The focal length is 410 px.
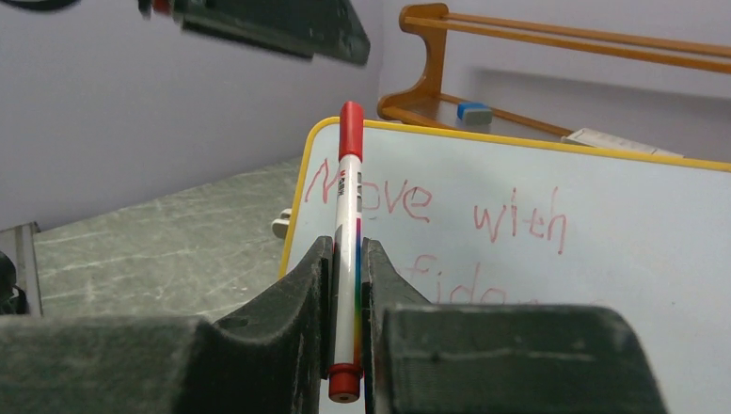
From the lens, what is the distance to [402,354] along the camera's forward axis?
1.36 inches

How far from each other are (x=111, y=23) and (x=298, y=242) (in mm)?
498

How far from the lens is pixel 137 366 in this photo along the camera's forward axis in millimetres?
33

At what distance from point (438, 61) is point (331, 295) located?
66.1 centimetres

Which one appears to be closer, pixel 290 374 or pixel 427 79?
pixel 290 374

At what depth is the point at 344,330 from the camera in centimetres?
11.5

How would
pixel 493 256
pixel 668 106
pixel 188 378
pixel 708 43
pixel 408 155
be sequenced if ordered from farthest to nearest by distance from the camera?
pixel 668 106, pixel 708 43, pixel 408 155, pixel 493 256, pixel 188 378

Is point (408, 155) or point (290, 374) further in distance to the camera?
point (408, 155)

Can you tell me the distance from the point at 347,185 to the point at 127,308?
461 millimetres

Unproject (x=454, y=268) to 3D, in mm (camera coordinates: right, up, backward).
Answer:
(71, -49, -323)

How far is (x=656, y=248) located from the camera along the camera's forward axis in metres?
0.29

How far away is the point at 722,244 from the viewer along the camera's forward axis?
28.4cm

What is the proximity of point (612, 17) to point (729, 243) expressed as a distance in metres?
0.38

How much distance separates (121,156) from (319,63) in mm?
413

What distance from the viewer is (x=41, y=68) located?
566 millimetres

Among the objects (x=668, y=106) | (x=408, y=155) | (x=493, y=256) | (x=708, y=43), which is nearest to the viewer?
(x=493, y=256)

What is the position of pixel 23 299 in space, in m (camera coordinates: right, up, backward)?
(-0.416, -0.113, -0.494)

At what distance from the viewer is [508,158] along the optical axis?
32.5cm

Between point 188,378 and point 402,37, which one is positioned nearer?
point 188,378

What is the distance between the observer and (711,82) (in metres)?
0.48

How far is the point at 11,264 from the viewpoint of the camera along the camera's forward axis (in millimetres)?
399

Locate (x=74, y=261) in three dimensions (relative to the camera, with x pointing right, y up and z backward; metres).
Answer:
(-0.410, -0.076, -0.573)

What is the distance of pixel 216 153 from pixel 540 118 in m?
0.59
